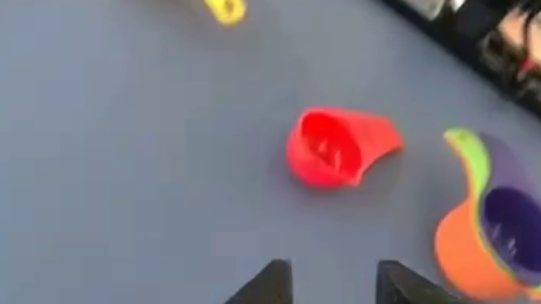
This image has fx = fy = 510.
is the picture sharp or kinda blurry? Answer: it's pretty blurry all over.
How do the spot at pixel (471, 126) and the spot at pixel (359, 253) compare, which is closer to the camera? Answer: the spot at pixel (359, 253)
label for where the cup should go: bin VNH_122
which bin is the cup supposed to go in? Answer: it should go in bin VNH_122.
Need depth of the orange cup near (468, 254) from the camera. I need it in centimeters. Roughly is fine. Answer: about 37 cm
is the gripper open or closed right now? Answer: the gripper is open, with a gap between its two fingers.
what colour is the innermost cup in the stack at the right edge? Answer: the innermost cup is purple.
